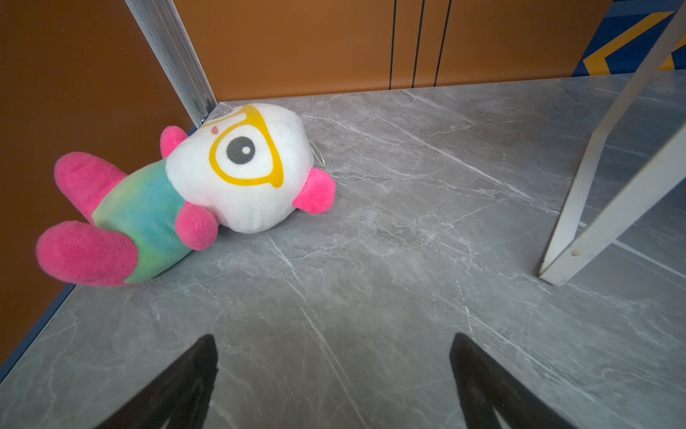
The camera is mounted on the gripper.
To separate the white-headed plush doll located at x=238, y=166 from the rack leg located at x=582, y=240 by inserting the gripper between them, on which side of the rack leg located at x=582, y=240 does it enter in the image, left or right?
Left

Scanning the image from left to right, would you reach the rack leg located at x=582, y=240 before or after the gripper?
After

